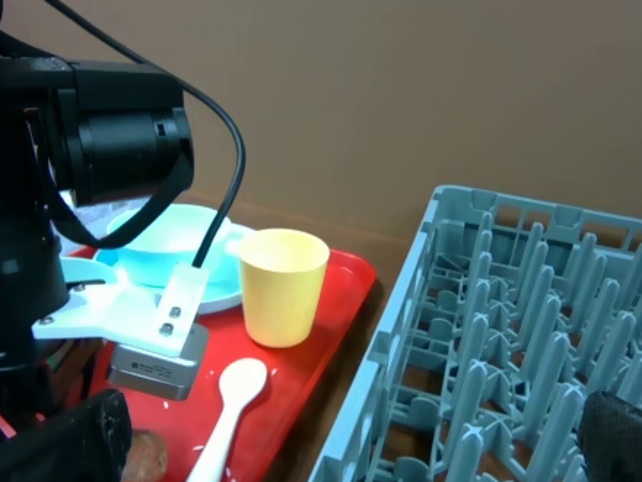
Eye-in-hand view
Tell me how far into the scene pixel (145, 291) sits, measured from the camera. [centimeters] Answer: Roughly 26 cm.
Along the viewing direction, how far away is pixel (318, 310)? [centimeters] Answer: Its depth is about 46 cm.
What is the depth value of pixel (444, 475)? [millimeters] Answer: Roughly 302 mm.
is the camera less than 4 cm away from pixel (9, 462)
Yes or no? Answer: no
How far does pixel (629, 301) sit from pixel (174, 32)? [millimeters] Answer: Roughly 658 mm.
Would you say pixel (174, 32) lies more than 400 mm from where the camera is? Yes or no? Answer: yes
